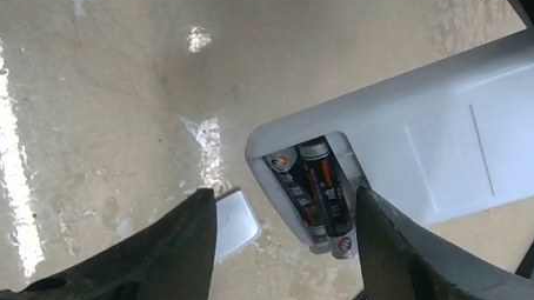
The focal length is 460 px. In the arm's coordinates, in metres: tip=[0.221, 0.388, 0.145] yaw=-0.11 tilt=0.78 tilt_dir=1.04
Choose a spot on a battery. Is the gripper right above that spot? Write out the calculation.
Battery: pixel (316, 153)
Where the gripper would land: (286, 195)
Gap right in the image ≈ 0.001 m
Gap up in the image ≈ 0.017 m
Image right, in the arm's axes = (cos(yaw), sin(yaw)) = (cos(-0.11), sin(-0.11)) = (0.994, -0.110)
Image up, in the arm's axes = (-sin(yaw), cos(yaw)) = (0.110, 0.994)
Move = gap right × image right + gap up × image up = 0.001 × (0.994, -0.110) + 0.017 × (0.110, 0.994) = (0.003, 0.017) m
New position = tip + move = (0.221, 0.388) + (0.003, 0.017) = (0.224, 0.405) m
Length of the move = √(0.003² + 0.017²) = 0.017 m
Lined up (within 0.02 m)? 0.017 < 0.02, so yes
